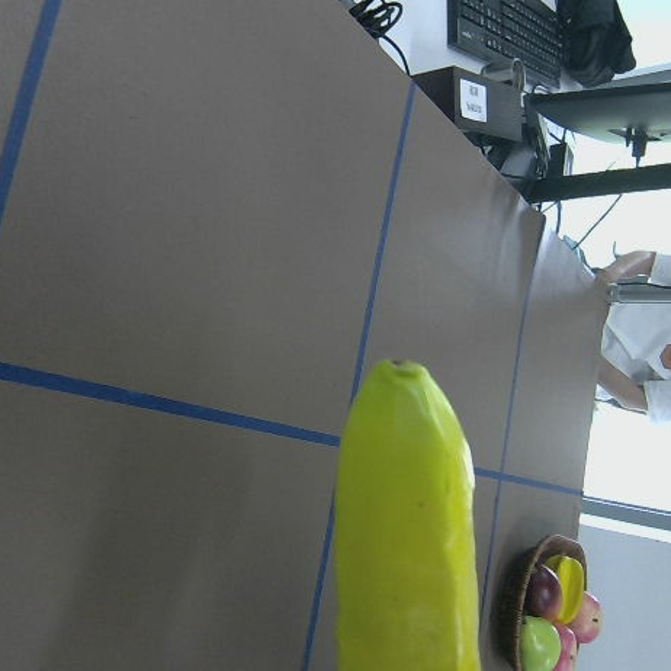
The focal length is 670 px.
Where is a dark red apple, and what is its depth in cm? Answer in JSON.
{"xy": [543, 591], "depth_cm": 96.0}
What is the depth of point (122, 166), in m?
0.458
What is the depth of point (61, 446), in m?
0.431
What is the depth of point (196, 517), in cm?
52.2
